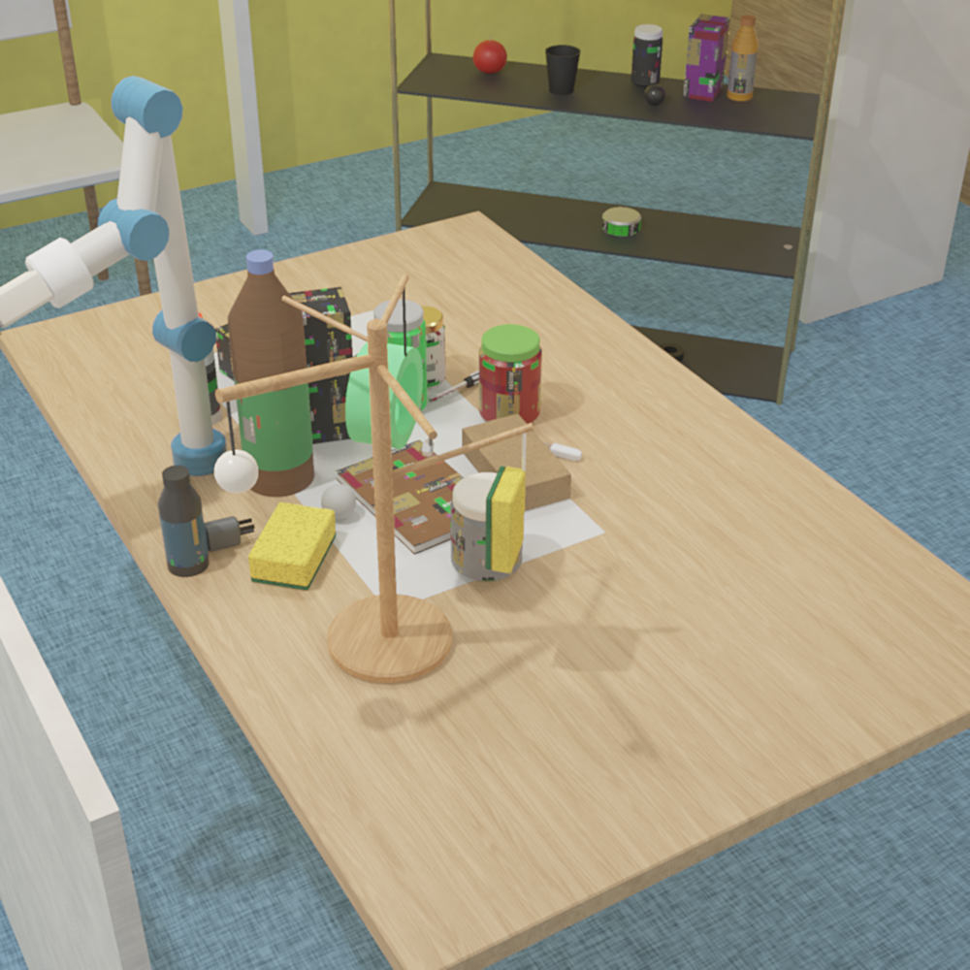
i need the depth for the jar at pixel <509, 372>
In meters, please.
1.93
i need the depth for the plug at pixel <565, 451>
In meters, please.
1.92
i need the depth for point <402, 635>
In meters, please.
1.63
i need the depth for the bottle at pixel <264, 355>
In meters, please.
1.74
